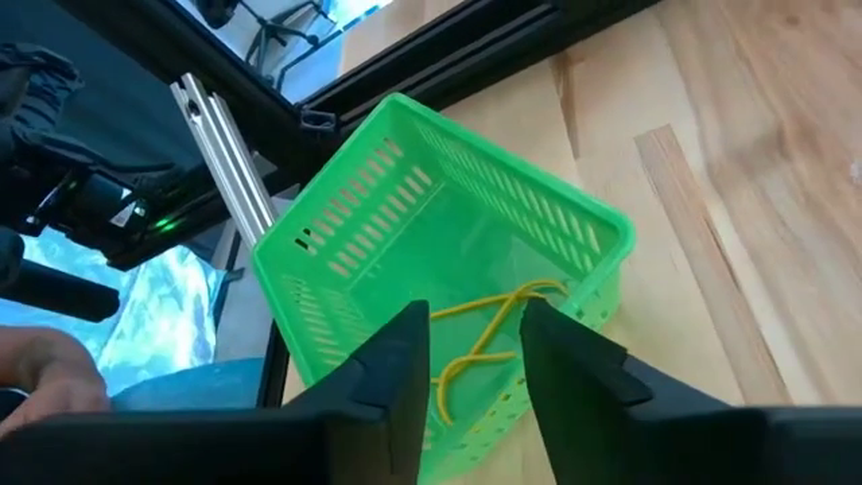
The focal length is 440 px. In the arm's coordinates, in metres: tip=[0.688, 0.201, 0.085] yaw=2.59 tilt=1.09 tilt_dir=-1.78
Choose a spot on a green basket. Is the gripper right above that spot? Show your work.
Green basket: at (445, 202)
Going straight down, the gripper lands at: (581, 395)
Offset right in the image ~ -0.052 m
Offset up in the image ~ 0.113 m
Image right, in the arm's axes = (cos(yaw), sin(yaw)) = (cos(2.59), sin(2.59)) = (-0.852, 0.524)
Image up, in the arm's axes = (-sin(yaw), cos(yaw)) = (-0.524, -0.852)
Move = offset right * image right + offset up * image up = -0.052 * (-0.852, 0.524) + 0.113 * (-0.524, -0.852) = (-0.015, -0.124) m
Goal = tip + move = (0.688, 0.201) + (-0.015, -0.124) = (0.673, 0.077) m
Distance to move = sqrt((-0.015)**2 + (-0.124)**2) = 0.125 m
Lined up (within 0.02 m)? 0.125 >= 0.02, so no
